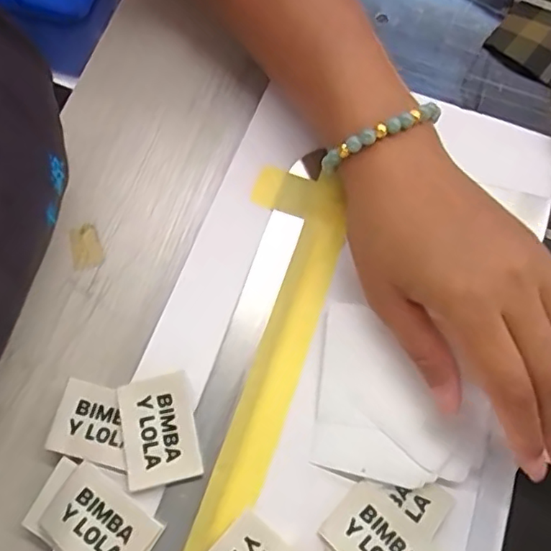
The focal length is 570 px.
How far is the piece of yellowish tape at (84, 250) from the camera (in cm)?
32.1
